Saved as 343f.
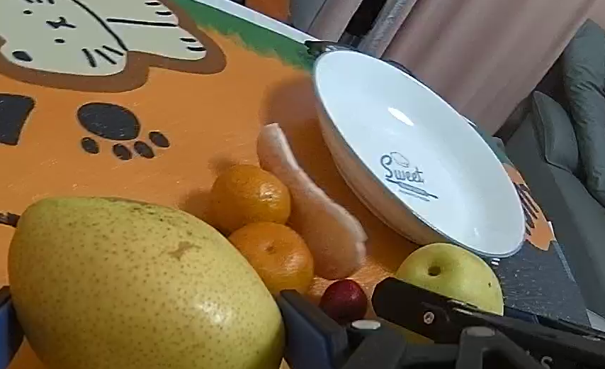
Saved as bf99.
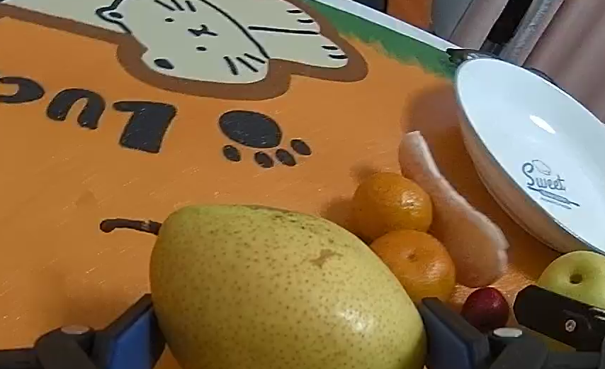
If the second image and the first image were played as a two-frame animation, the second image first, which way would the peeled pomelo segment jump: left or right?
left
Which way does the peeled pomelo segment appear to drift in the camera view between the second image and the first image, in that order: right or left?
left
